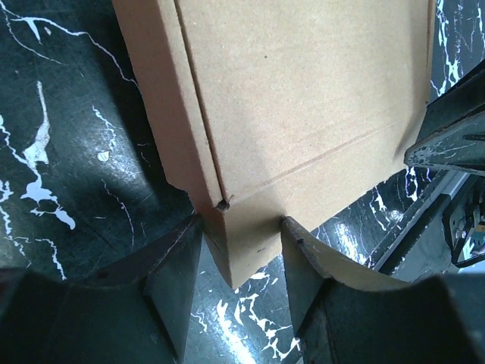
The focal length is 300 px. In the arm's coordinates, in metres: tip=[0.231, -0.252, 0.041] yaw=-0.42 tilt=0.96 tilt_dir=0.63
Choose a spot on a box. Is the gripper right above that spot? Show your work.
Box: pixel (285, 105)
Where the gripper would land: (239, 223)
Offset right in the image ≈ 0.007 m
Offset up in the image ≈ 0.056 m
Image right, in the arm's axes = (cos(yaw), sin(yaw)) = (cos(-0.42), sin(-0.42)) = (0.913, -0.408)
Image up, in the arm's axes = (-sin(yaw), cos(yaw)) = (0.408, 0.913)
Move = offset right × image right + offset up × image up = 0.007 × (0.913, -0.408) + 0.056 × (0.408, 0.913) = (0.029, 0.048) m
New position = tip + move = (0.231, -0.252) + (0.029, 0.048) = (0.260, -0.204) m
Distance to move = √(0.029² + 0.048²) = 0.056 m
Lined up (within 0.02 m)? 0.056 ≥ 0.02, so no
